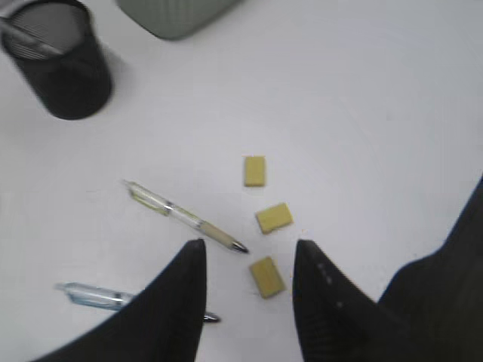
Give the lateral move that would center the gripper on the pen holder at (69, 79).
168 mm left.
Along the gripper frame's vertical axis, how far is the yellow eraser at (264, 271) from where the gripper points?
143 mm down.
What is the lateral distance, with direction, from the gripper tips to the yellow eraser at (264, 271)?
18 mm right.
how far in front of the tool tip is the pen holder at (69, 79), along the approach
Around 263 mm.
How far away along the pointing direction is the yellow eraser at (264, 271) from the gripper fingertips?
Around 195 mm.
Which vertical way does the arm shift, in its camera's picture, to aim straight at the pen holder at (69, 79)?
Up.
